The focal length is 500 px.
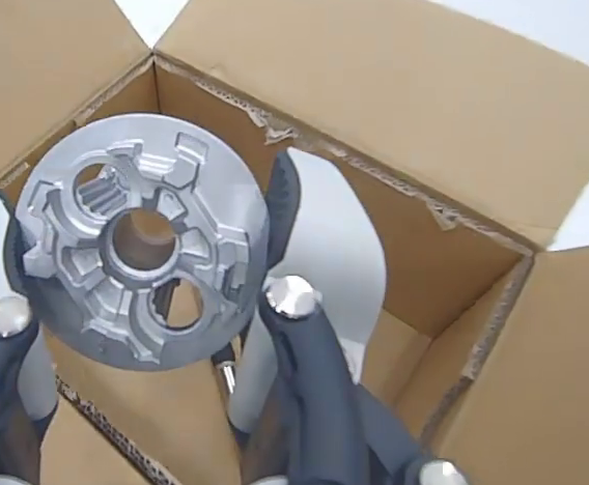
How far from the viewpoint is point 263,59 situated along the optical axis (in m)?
0.364

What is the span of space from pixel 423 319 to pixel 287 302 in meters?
0.373

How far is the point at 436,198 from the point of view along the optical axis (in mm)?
336

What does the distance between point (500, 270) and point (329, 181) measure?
10.74 inches

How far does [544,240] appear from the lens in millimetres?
328

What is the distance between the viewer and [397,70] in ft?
1.168

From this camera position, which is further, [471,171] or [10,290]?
[471,171]

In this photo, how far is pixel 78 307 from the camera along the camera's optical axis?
0.104 meters

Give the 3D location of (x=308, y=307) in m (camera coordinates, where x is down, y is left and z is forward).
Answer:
(0.012, -0.002, 0.088)

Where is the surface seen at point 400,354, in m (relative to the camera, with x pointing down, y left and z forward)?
(0.093, -0.080, 0.451)

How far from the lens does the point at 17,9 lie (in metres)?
0.309

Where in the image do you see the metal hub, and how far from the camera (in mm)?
(135,265), 108 mm

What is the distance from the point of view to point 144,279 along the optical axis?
0.348ft

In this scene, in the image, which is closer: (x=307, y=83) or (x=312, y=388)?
(x=312, y=388)

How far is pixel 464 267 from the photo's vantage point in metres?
0.369

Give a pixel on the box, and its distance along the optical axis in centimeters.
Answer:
(394, 56), 35.9 centimeters

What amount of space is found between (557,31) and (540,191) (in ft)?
5.152

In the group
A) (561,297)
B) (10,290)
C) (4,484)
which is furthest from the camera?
(561,297)

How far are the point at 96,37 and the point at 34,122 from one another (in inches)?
3.31
